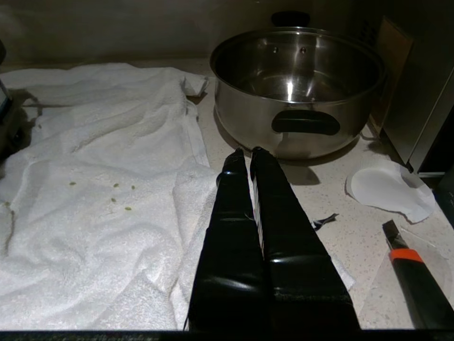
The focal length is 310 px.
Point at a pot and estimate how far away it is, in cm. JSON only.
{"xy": [300, 75], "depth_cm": 56.1}
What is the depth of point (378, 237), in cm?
37.7
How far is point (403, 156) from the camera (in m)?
0.434
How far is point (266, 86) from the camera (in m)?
0.560
